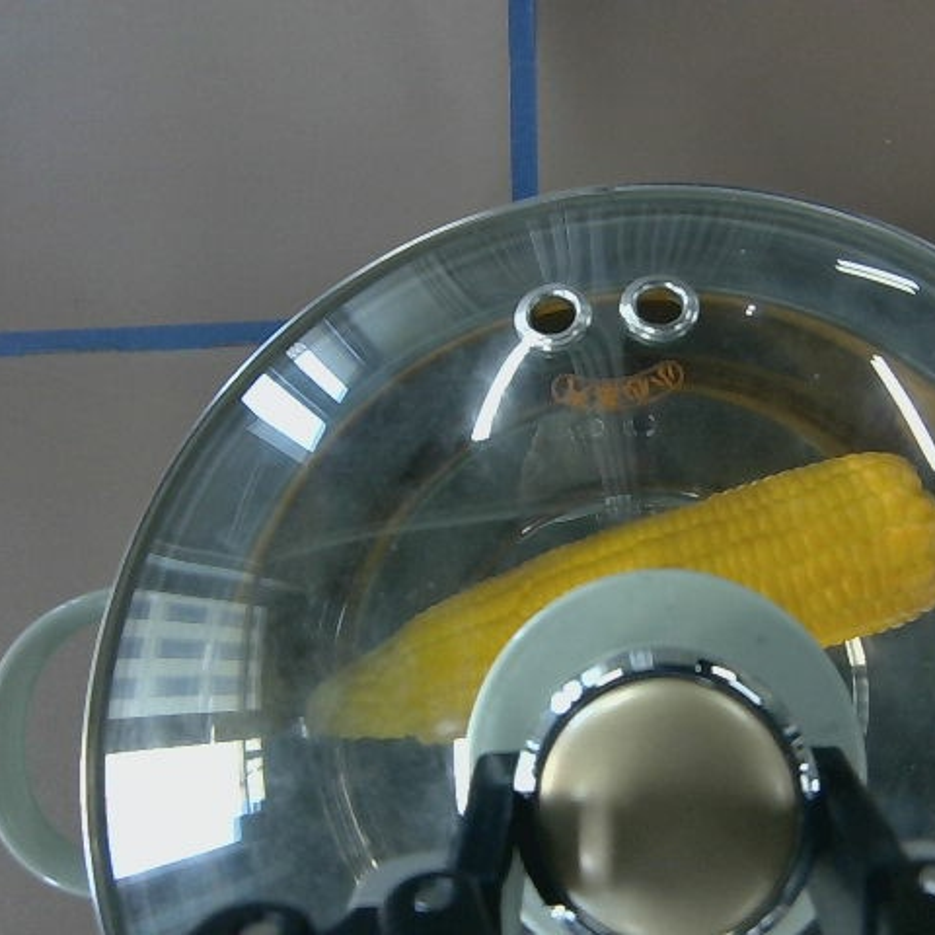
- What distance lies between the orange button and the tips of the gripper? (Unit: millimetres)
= No orange button visible.
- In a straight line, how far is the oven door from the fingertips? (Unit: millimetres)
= Not in frame.
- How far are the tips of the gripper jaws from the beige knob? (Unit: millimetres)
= 27
